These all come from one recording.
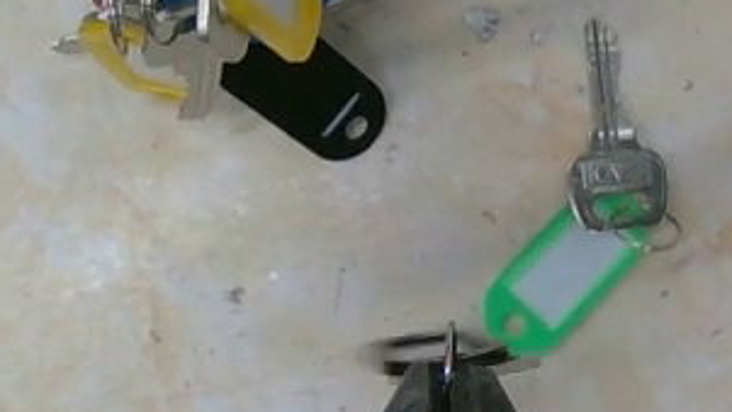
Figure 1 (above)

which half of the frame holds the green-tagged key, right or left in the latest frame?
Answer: right
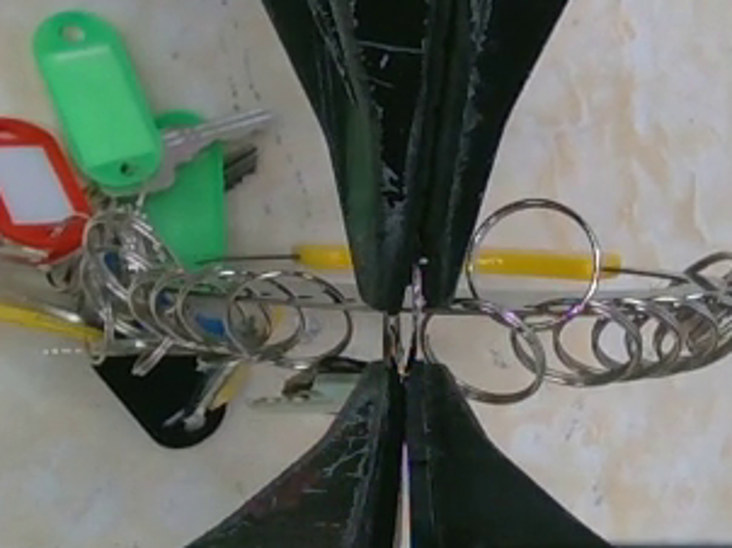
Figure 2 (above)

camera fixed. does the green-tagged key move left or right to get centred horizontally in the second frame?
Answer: right
